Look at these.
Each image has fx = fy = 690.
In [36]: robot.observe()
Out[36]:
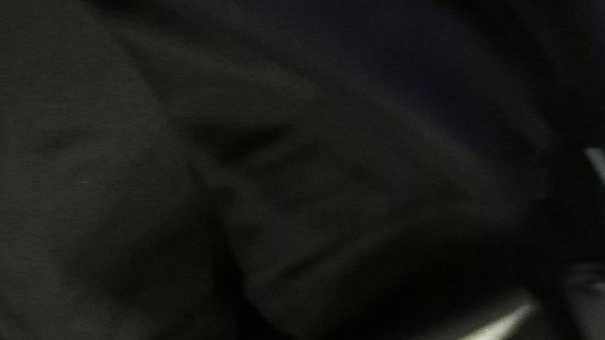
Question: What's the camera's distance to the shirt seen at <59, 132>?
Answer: ~212 mm

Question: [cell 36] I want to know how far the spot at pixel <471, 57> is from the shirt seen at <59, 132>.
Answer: ~124 mm

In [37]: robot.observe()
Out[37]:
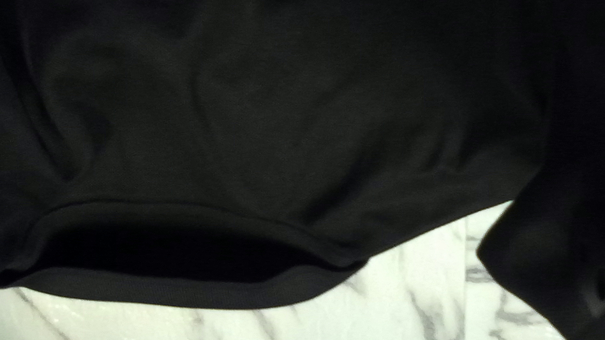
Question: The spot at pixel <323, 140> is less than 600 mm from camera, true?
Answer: Yes

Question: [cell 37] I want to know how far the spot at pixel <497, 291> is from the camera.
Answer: ~344 mm

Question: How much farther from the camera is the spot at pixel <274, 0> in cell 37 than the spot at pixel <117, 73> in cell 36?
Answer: 71 mm

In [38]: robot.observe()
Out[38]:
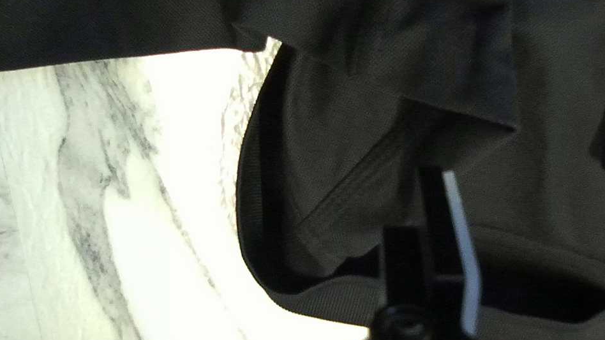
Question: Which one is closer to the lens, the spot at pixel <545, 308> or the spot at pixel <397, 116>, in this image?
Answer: The spot at pixel <397, 116>

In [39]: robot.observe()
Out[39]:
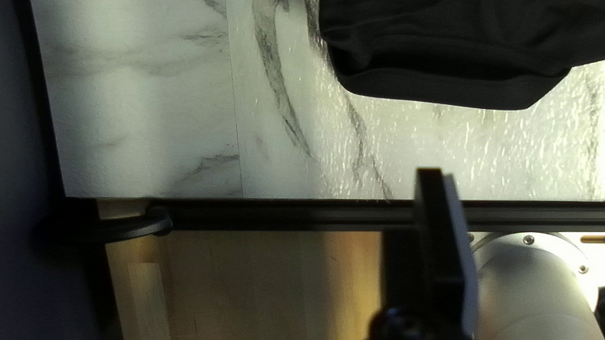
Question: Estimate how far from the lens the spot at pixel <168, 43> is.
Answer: ~566 mm

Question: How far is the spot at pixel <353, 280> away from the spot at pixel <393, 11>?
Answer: ~251 mm

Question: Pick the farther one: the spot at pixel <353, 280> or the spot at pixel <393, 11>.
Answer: The spot at pixel <353, 280>

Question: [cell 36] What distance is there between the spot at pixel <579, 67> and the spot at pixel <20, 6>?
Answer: ~145 mm

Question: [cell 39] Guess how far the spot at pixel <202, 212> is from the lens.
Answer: ~608 mm

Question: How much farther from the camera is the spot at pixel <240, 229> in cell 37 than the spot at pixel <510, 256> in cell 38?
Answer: 44 mm

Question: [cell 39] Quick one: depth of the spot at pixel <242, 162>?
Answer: ~594 mm

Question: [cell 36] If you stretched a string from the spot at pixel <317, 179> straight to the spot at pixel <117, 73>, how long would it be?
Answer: ~63 mm

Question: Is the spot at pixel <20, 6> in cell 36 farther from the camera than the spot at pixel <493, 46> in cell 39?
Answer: No

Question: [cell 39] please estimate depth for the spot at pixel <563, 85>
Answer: ~532 mm

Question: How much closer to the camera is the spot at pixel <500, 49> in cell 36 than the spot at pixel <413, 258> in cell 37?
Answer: 177 mm

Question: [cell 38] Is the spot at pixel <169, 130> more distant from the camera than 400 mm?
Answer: No

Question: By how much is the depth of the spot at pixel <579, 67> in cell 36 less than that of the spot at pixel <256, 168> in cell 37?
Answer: 142 mm

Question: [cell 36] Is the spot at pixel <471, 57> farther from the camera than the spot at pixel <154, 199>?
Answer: No

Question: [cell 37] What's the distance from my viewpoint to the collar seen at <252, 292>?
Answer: ~320 mm

